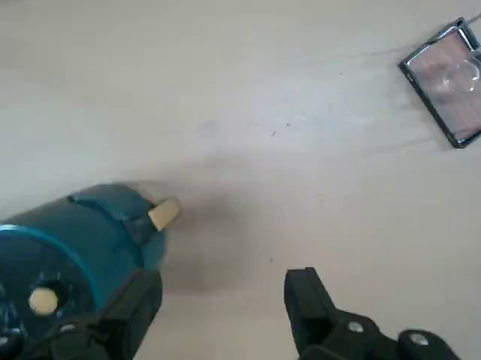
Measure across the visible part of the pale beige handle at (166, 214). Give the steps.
Real size ≈ 3.9 cm
Edges: (159, 204), (171, 220)
Apparent size = √((171 − 159)² + (220 − 204)²) = 20 px
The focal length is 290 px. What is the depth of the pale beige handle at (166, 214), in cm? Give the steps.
Depth = focal length × real size / apparent size = 290 × 3.9 / 20 = 56.5 cm
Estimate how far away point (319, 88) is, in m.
0.56
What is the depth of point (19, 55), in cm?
55.3
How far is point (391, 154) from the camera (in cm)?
58.4
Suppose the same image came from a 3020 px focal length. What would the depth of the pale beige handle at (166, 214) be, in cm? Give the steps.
Depth = focal length × real size / apparent size = 3020 × 3.9 / 20 = 588.9 cm
